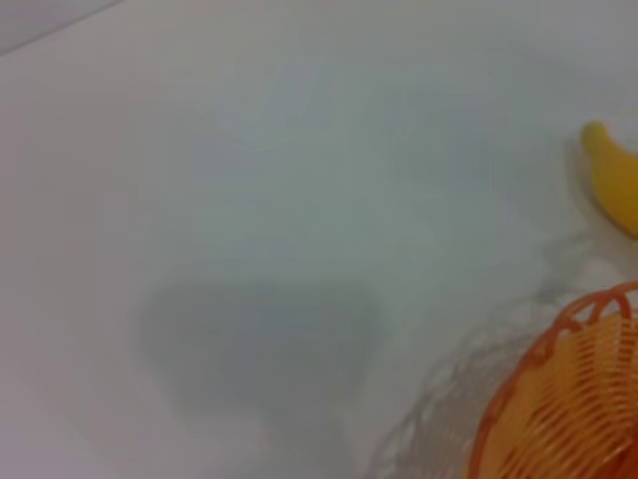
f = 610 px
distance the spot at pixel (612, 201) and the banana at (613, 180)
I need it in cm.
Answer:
1.3 cm
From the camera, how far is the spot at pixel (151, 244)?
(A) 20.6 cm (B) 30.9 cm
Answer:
(B)
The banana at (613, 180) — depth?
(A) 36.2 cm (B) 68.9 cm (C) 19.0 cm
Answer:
(A)
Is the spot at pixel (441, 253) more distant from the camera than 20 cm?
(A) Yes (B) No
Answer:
(A)
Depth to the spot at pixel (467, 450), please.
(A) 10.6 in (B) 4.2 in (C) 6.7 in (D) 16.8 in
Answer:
(A)
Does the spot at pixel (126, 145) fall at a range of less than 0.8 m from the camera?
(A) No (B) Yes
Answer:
(B)
